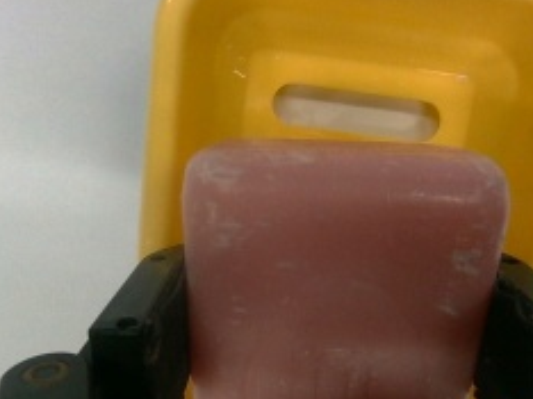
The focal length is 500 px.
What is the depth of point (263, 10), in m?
0.11
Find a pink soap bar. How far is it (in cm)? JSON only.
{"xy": [342, 231], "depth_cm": 6.7}
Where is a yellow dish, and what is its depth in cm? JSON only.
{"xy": [468, 67], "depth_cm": 11.7}
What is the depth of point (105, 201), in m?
0.14
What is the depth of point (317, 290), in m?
0.07
